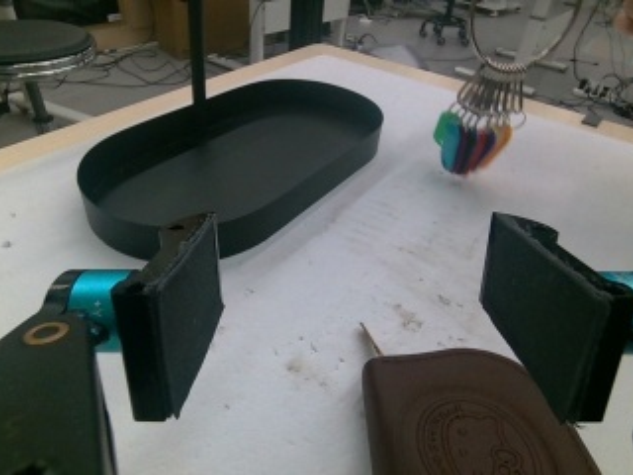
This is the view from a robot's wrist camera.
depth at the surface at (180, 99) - 511 millimetres
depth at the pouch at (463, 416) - 183 millimetres
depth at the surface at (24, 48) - 911 millimetres
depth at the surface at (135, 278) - 77 millimetres
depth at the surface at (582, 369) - 74 millimetres
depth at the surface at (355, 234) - 316 millimetres
